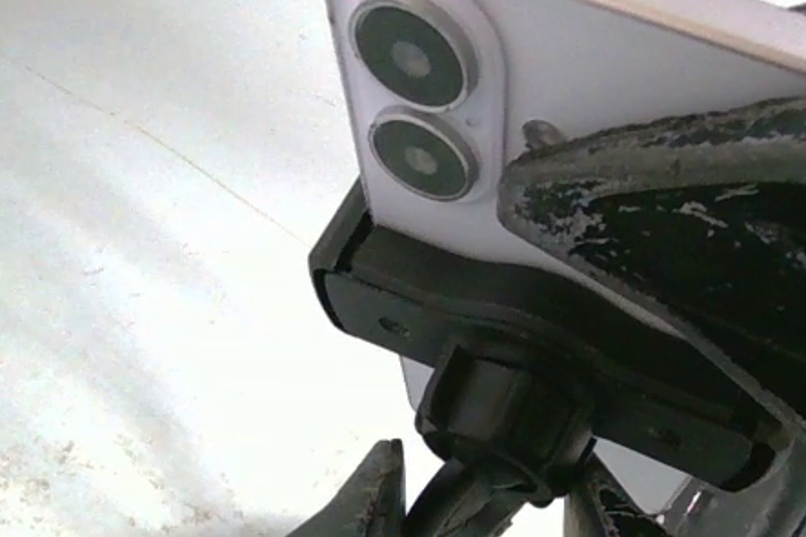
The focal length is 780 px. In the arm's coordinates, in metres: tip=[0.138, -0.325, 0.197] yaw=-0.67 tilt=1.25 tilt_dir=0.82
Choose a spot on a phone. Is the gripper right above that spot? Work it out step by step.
Phone: pixel (523, 40)
Going straight down, the gripper lands at: (491, 462)
Gap right in the image ≈ -0.014 m (as if seen from straight overhead; perspective puts the point's pixel right of the landing spot)
Gap up in the image ≈ 0.029 m
Image right, in the arm's axes = (cos(yaw), sin(yaw)) = (cos(-0.67), sin(-0.67)) = (0.784, -0.621)
Image up, in the arm's axes = (-sin(yaw), cos(yaw)) = (0.621, 0.784)
Move = gap right * image right + gap up * image up = -0.014 * (0.784, -0.621) + 0.029 * (0.621, 0.784) = (0.007, 0.031) m
Target = tip + move = (0.138, -0.325) + (0.007, 0.031) = (0.145, -0.294) m
Distance to move = sqrt(0.007^2 + 0.031^2) = 0.032 m
Lined up (within 0.02 m)? 0.032 >= 0.02, so no
